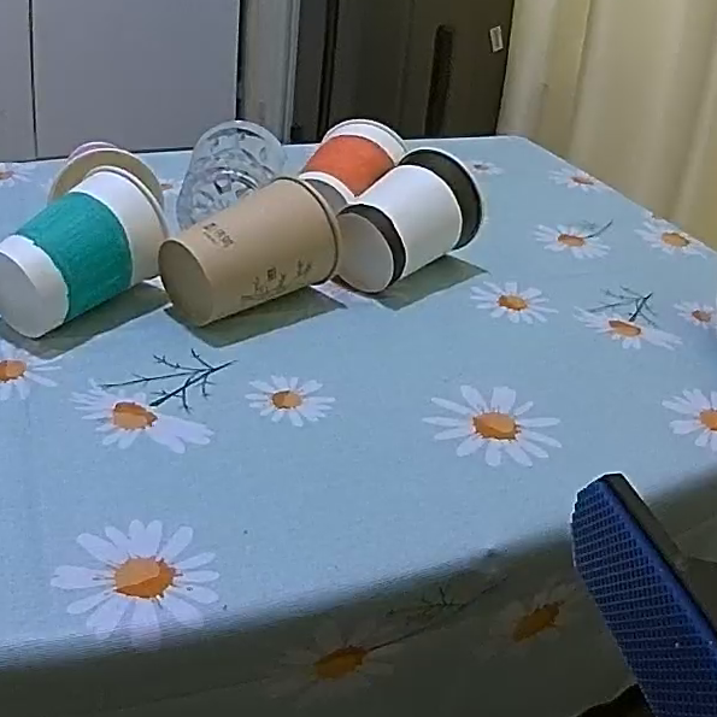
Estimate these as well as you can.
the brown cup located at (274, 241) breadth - 6 cm
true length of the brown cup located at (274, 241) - 10 cm
